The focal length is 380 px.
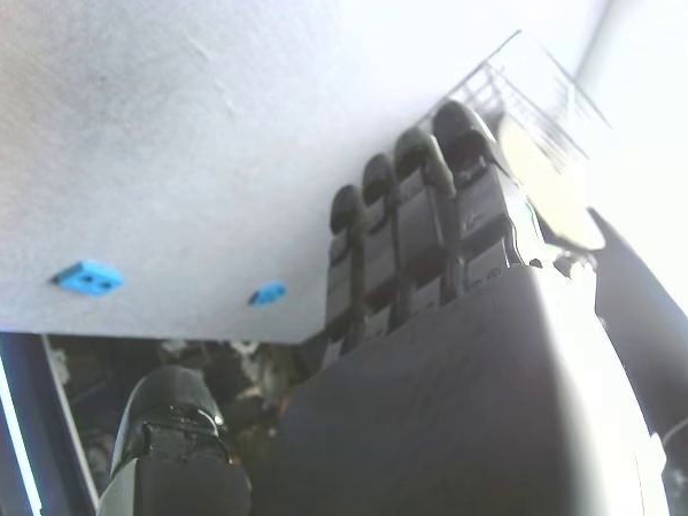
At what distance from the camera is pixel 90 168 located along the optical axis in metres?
0.234

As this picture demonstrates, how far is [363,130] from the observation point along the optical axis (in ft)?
1.085

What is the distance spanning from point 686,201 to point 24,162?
615 millimetres

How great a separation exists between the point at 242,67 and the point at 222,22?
1.15 inches

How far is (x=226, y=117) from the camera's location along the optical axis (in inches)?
9.91

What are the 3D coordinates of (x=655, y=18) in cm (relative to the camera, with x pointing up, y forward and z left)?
(21.4, 32.1, -27.7)

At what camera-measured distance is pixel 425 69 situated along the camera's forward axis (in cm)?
30.1

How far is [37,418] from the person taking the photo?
0.504 meters

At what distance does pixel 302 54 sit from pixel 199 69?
0.204ft

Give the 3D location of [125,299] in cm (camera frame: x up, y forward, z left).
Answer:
(-4.0, 37.5, 20.8)

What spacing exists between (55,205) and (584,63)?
0.503 metres

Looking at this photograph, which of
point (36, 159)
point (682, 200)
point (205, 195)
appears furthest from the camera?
point (682, 200)

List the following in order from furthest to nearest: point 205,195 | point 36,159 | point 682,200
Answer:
point 682,200 > point 205,195 > point 36,159

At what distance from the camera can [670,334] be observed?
54.1 cm

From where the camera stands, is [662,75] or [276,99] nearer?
[276,99]

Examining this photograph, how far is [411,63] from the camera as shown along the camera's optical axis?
0.946 feet

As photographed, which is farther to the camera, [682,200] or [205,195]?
[682,200]

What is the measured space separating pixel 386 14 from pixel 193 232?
0.739ft

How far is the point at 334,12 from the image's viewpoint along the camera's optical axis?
0.728ft

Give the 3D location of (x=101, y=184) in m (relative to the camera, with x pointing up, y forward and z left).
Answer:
(0.045, 0.248, 0.150)

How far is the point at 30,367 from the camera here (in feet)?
1.766

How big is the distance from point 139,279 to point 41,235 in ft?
0.352

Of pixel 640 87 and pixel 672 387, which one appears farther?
pixel 672 387
